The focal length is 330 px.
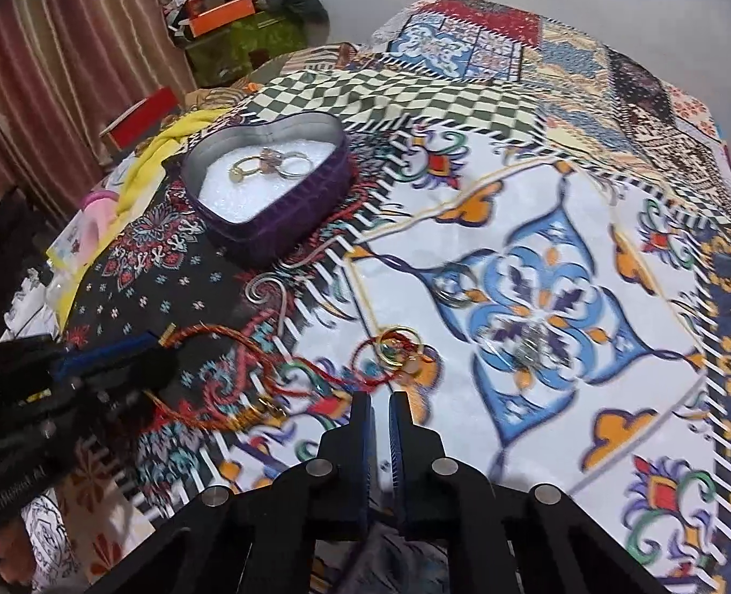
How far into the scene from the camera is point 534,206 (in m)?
0.148

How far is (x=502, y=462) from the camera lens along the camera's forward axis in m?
0.102

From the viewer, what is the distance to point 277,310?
0.494 ft

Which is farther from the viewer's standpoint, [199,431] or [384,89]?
[384,89]

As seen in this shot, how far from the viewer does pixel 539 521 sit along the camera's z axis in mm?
53

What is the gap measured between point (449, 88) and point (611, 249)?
0.551 feet

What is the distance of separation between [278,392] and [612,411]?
139 mm

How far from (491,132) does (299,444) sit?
0.195 metres

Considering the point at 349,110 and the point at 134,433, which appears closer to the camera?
the point at 134,433

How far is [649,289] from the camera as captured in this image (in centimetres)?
12.2

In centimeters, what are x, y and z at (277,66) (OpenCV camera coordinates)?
(-29.0, -76.2, 87.0)

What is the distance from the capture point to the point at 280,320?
5.79 inches

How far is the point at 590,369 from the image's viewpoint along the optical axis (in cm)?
11.6

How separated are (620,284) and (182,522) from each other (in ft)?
0.627

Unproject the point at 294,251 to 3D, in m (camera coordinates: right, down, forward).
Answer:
(-0.037, -0.024, 0.170)

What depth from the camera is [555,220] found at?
0.474 ft

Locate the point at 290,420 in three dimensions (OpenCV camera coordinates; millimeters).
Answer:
(-29, 48, 120)

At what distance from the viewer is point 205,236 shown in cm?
18.4

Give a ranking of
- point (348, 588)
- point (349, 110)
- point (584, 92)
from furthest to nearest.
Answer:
point (584, 92)
point (349, 110)
point (348, 588)

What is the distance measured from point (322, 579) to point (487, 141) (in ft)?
0.729

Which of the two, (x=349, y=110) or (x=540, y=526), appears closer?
(x=540, y=526)

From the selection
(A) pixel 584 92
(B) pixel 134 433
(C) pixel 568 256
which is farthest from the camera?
(A) pixel 584 92

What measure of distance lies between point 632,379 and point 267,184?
20.2 centimetres
